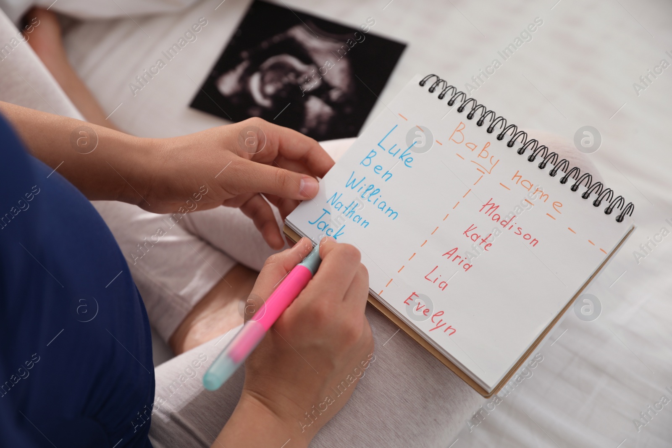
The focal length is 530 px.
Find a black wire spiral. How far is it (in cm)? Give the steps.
Position in the image: (533, 148)
Edges: (424, 78), (631, 215)
Apparent size = √((631 − 424)² + (215 − 78)²) = 248 px
Real size ≈ 14.4 cm
Distance = focal length × real size / apparent size = 530 × 14.4 / 248 = 30.8 cm
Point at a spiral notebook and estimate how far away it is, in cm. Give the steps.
Position in the image: (465, 228)
Edges: (353, 144), (570, 303)
Apparent size = √((570 − 353)² + (303 − 144)²) = 269 px
Real size ≈ 15.2 cm
Distance = focal length × real size / apparent size = 530 × 15.2 / 269 = 29.9 cm
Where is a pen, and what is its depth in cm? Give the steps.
Position in the image: (261, 322)
Edges: (206, 388), (318, 244)
Apparent size = √((318 − 206)² + (388 − 244)²) = 182 px
Real size ≈ 8.8 cm
Distance = focal length × real size / apparent size = 530 × 8.8 / 182 = 25.6 cm
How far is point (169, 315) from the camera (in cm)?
39.2
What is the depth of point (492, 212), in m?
0.302
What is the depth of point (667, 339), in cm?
35.4
